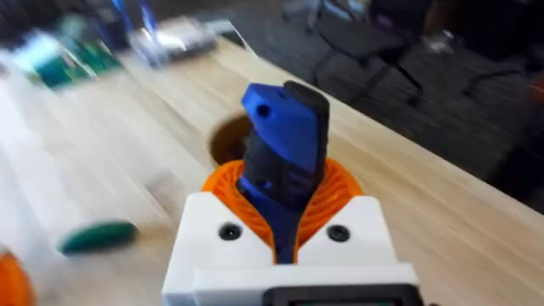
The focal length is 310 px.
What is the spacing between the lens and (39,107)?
0.628 m

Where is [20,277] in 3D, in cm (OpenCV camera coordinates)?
(-18.7, 9.5, 22.8)

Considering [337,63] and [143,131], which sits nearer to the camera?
[143,131]

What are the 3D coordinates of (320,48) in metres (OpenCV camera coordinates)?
(0.386, -0.871, 2.713)

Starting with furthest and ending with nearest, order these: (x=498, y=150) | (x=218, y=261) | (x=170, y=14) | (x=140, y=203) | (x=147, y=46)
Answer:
(x=170, y=14)
(x=498, y=150)
(x=147, y=46)
(x=140, y=203)
(x=218, y=261)

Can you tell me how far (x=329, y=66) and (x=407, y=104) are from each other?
68.1 cm

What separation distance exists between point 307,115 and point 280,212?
2.18 inches

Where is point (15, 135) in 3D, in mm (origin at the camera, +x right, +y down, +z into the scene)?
(-478, -24, 570)

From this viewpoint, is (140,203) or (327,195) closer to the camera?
(327,195)

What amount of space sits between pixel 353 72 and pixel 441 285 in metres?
2.232

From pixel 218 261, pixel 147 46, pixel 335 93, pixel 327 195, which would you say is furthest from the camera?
pixel 335 93

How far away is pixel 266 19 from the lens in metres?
3.144

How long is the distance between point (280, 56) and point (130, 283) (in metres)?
2.426

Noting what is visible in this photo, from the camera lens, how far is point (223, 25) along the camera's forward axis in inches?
60.48

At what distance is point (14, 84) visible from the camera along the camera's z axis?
686 millimetres

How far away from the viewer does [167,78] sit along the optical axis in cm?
71.8

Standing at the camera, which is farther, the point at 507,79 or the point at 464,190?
the point at 507,79

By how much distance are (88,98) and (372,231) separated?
0.692m

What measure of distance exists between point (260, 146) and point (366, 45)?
1835mm

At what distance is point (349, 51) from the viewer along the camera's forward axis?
175.9cm

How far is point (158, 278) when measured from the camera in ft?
1.269

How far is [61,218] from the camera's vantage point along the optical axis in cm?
44.9

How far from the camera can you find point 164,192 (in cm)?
48.4
